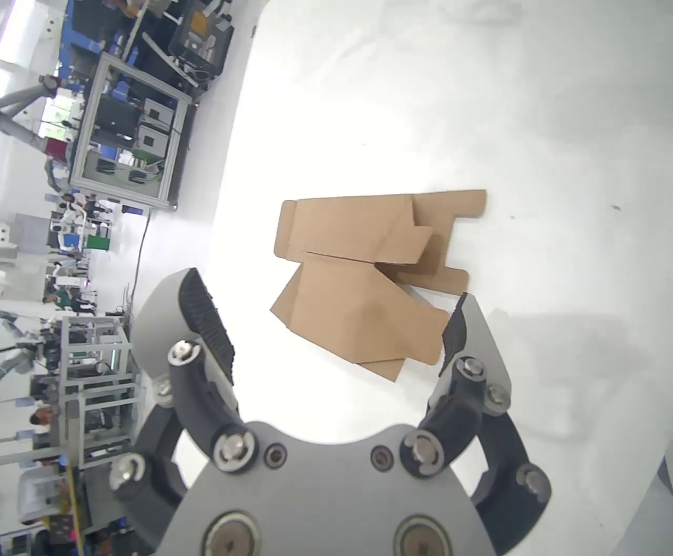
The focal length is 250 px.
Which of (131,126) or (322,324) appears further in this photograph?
(131,126)

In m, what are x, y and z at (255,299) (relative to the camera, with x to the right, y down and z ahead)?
(-0.110, 0.028, 0.379)

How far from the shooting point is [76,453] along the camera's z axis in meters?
2.69

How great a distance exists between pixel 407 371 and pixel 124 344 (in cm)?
402.6

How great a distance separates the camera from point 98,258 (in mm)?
6534

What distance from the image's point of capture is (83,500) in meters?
2.61

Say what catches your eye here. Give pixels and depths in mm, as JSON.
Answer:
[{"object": "carton", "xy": [363, 274], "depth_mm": 199}]

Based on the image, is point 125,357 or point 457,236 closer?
point 457,236

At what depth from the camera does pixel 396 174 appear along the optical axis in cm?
23.4

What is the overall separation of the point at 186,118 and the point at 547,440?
11.690 feet

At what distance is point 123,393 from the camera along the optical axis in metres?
3.36

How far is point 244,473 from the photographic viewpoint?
5.7cm

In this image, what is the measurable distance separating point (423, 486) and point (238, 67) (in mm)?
2784

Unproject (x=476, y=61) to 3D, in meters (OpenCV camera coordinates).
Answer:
(0.121, -0.179, 0.190)

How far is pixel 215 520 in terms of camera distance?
0.05 metres

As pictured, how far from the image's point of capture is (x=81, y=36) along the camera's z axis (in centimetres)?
213.5

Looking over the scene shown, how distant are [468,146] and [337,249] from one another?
0.13 meters

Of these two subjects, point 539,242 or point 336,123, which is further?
point 336,123
